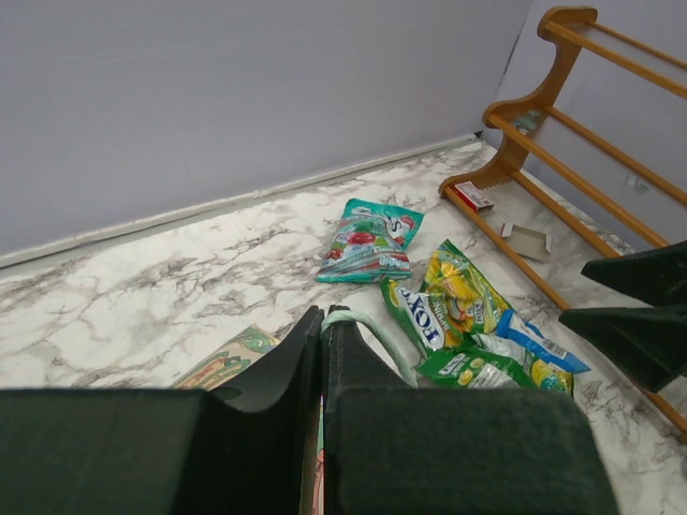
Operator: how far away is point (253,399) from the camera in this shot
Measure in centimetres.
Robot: 6.9 cm
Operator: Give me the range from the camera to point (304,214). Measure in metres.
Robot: 0.681 m
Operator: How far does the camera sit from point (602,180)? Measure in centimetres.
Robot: 59.5 cm
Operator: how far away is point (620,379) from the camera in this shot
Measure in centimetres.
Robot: 53.8 cm
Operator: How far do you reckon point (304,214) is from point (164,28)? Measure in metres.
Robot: 0.312 m
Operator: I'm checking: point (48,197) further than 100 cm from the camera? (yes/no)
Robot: no
